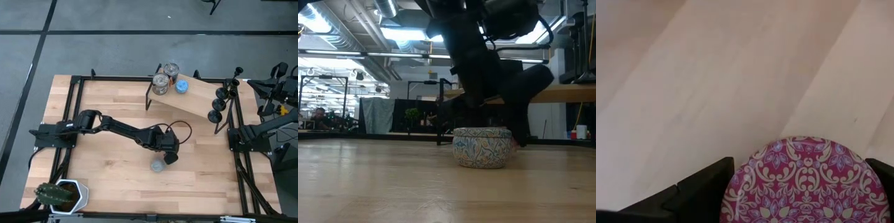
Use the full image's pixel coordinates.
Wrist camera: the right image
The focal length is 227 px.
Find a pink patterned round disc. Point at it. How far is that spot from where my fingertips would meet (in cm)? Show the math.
Where the fingertips would meet: at (798, 167), depth ~ 11.0 cm
Pink patterned round disc: at (806, 199), depth ~ 7.9 cm
Forward = object depth - fingertip depth = 7.9 - 11.0 = -3.1 cm
Right of the fingertips ~ 0.0 cm
Down from the fingertips ~ 0.6 cm
Total distance = sqrt(forward**2 + right**2 + down**2) = sqrt((-3.1)**2 + 0.0**2 + 0.6**2) = 3.2 cm
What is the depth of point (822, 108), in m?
0.133
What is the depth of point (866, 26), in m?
0.142
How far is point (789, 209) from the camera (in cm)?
7.9
